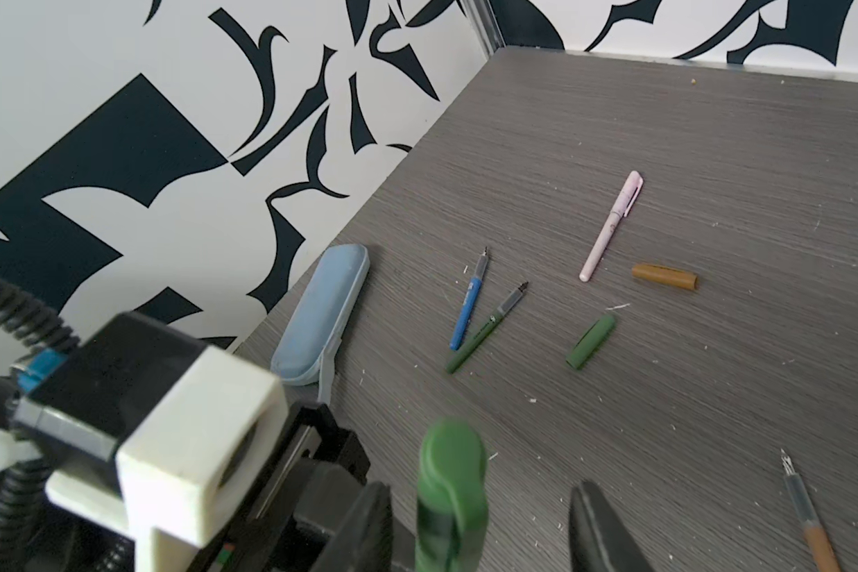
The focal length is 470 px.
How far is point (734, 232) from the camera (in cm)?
44.8
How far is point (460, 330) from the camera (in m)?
0.50
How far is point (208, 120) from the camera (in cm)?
60.3
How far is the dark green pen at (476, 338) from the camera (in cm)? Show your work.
True size ≈ 12.2 cm
Opposite edges: (447, 371), (527, 281)
Size in the image = sqrt((527 - 447)^2 + (371 - 281)^2) = 120 px
Depth = focal length * true size / size in the image = 470 * 12.2 / 120 = 47.8 cm
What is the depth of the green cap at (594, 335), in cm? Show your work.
True size ≈ 5.9 cm
Opposite edges: (570, 365), (612, 315)
Size in the image = sqrt((612 - 570)^2 + (365 - 315)^2) = 65 px
Depth = focal length * true size / size in the image = 470 * 5.9 / 65 = 42.7 cm
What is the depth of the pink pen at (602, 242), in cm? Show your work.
True size ≈ 13.4 cm
Opposite edges: (582, 281), (639, 174)
Size in the image = sqrt((639 - 582)^2 + (281 - 174)^2) = 121 px
Depth = focal length * true size / size in the image = 470 * 13.4 / 121 = 52.0 cm
